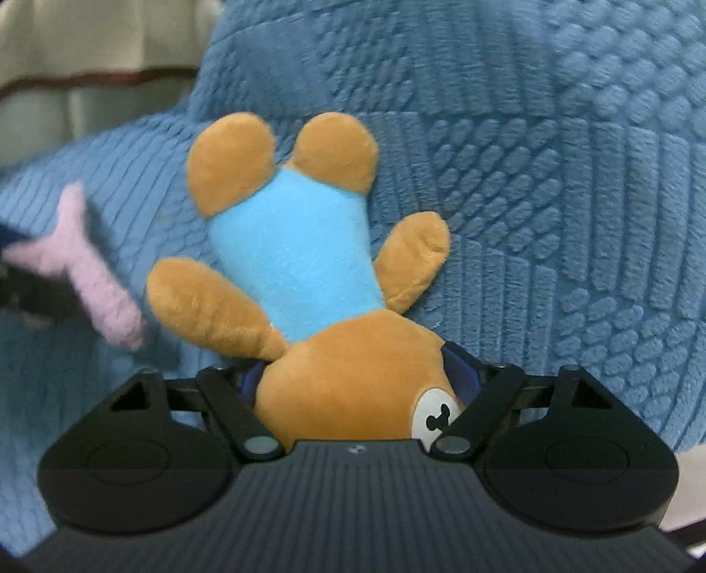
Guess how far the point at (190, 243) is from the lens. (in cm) Roughly 17.9 cm.
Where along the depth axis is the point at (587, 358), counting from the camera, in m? Roughly 0.105 m.
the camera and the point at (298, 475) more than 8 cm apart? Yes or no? No.
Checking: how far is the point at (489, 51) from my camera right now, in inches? Roughly 3.6 in.
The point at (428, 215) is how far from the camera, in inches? Roughly 5.5 in.
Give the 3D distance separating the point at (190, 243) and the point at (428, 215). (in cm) Roughly 13.9 cm.
